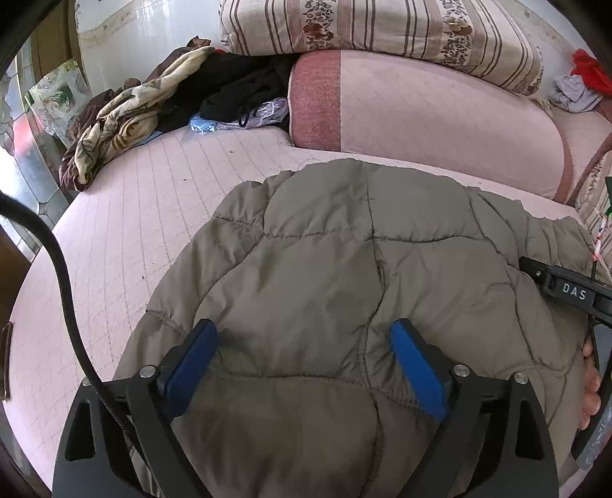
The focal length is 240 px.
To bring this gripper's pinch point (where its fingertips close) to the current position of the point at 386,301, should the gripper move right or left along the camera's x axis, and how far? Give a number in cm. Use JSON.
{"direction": "right", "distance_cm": 4.7}

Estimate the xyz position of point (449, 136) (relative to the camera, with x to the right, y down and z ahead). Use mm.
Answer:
(281, -232, 352)

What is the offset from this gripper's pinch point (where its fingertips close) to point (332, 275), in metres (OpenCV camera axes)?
(0.016, -0.024, 0.005)

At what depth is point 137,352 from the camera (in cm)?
10.5

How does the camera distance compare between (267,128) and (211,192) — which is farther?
(267,128)

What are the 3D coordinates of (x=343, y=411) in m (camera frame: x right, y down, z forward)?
(0.019, 0.076, 0.096)

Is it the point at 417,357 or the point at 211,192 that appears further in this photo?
the point at 211,192

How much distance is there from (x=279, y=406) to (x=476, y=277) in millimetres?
139

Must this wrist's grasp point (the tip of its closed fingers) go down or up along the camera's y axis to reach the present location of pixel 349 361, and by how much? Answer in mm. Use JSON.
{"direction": "down", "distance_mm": 20}

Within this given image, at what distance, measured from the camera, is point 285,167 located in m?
0.34

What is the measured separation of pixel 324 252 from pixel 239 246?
0.06 m

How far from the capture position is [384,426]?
0.09 metres

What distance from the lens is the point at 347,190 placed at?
17.5 cm

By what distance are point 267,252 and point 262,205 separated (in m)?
0.05

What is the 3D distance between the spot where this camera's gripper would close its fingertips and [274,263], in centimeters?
3.8

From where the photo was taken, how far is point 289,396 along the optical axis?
104mm

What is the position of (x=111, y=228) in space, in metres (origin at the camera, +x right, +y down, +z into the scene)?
(-0.275, -0.039, 0.250)

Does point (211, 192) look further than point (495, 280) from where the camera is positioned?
Yes

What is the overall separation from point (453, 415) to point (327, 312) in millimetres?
85

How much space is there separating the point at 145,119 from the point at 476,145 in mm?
755

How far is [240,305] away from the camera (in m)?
0.13

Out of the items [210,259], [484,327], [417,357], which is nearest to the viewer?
[417,357]

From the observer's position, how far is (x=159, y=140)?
429 mm

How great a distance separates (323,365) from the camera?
0.11m

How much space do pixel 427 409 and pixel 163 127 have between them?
684mm

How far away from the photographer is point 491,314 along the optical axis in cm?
10.6

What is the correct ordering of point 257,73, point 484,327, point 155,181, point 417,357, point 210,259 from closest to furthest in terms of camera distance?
1. point 417,357
2. point 484,327
3. point 210,259
4. point 155,181
5. point 257,73
